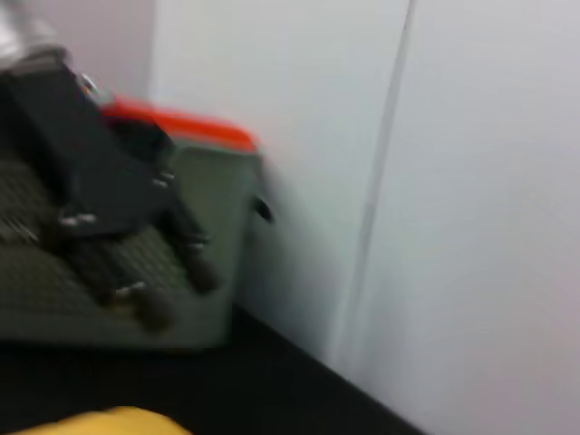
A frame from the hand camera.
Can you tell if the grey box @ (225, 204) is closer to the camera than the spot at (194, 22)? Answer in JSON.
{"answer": true}
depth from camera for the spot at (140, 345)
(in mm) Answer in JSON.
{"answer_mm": 497}
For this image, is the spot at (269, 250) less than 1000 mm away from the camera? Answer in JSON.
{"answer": true}
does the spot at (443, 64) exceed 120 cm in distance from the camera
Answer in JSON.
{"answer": false}
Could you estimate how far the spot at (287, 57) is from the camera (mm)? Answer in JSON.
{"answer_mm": 611}
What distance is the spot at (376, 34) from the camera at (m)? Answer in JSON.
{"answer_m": 0.531}
